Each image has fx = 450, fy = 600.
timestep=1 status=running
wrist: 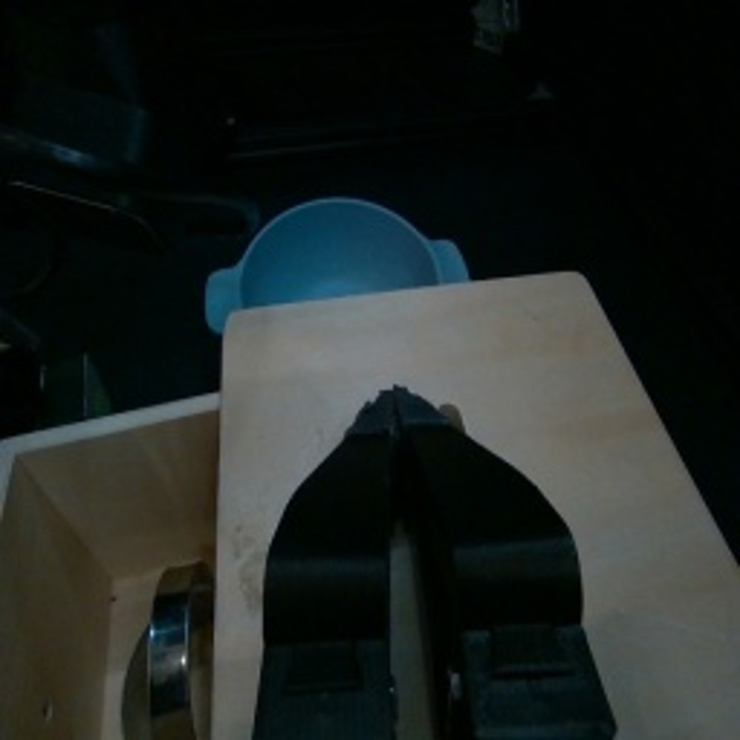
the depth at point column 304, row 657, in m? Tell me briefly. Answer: Roughly 0.069 metres from the viewpoint.
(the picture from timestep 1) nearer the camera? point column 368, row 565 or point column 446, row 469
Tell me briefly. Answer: Point column 368, row 565, it seems.
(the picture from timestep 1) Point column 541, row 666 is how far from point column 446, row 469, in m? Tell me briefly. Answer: They're about 0.035 metres apart.
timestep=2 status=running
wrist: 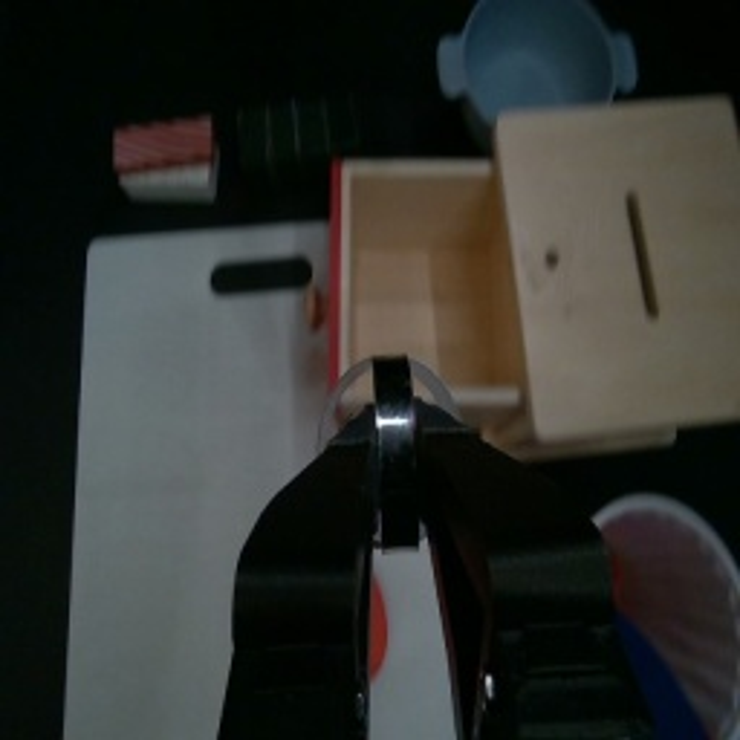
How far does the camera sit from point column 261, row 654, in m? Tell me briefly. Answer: The depth is 0.070 metres.
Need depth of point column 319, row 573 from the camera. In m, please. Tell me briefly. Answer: Its depth is about 0.071 metres.
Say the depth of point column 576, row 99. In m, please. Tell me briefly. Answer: Close to 0.404 metres.
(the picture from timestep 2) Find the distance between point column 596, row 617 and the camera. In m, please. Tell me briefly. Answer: It's about 0.071 metres away.
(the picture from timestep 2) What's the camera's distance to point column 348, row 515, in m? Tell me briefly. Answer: Depth: 0.083 metres.
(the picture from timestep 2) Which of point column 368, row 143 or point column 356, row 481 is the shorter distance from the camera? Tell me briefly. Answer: Point column 356, row 481 sits closer.
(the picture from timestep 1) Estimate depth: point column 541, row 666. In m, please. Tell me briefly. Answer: Maybe 0.068 metres.
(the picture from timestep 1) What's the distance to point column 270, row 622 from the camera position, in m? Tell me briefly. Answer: 0.070 metres, roughly.
